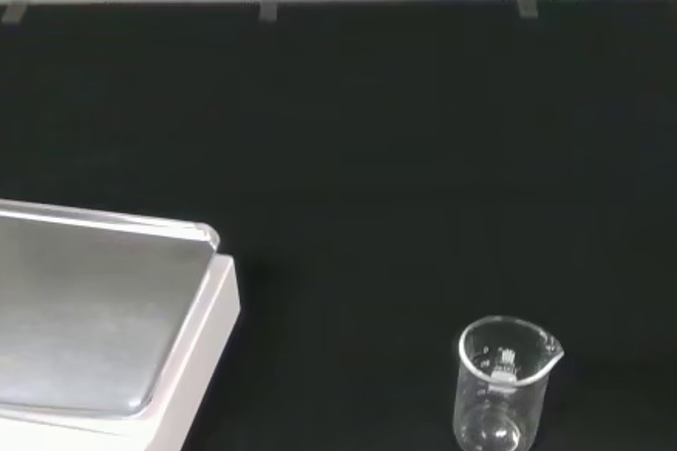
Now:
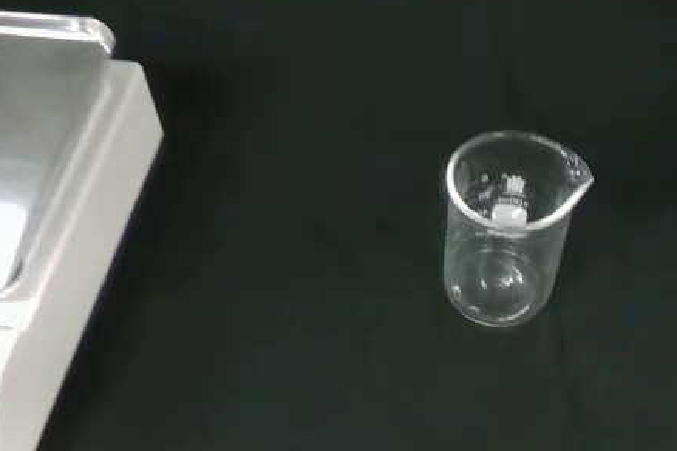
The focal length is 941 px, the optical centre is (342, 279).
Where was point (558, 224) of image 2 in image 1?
[538, 384]
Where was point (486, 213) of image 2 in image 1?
[487, 373]
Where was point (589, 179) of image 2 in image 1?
[561, 353]
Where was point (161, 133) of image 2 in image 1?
[240, 308]
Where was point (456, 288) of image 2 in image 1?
[463, 432]
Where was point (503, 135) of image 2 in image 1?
[501, 318]
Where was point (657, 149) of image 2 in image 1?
[614, 338]
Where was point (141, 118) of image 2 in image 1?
[229, 295]
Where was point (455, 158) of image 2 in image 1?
[465, 332]
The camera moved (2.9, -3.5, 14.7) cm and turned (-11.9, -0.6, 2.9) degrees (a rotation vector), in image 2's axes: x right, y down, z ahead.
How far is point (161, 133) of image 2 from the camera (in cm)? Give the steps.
In image 1: (240, 308)
Lens distortion: small
Corrected for the turn = (240, 308) rotated by (11.9, 0.6, -2.9) degrees = (245, 116)
Disparity in x = 245 - 161 = 84 px
Pixels from centre = 245 - 342 = -97 px
Depth = (focal length × move right - pixels from centre × move ahead) / disparity = (941 × 2.9 - (-97) × 14.7) / 84 = (2728.9 - (-1425.9)) / 84 = 4154.8 / 84 = 49.5 cm
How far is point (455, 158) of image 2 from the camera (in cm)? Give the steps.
In image 1: (465, 332)
Lens distortion: small
Corrected for the turn = (465, 332) rotated by (11.9, 0.6, -2.9) degrees = (474, 129)
Disparity in y = 129 - 158 = -29 px
Pixels from centre = 129 - 279 = -150 px
Depth = (focal length × move down - pixels from centre × move ahead) / disparity = (941 × (-3.5) - (-150) × 14.7) / (-29) = (-3293.5 - (-2205)) / (-29) = -1088.5 / (-29) = 37.5 cm
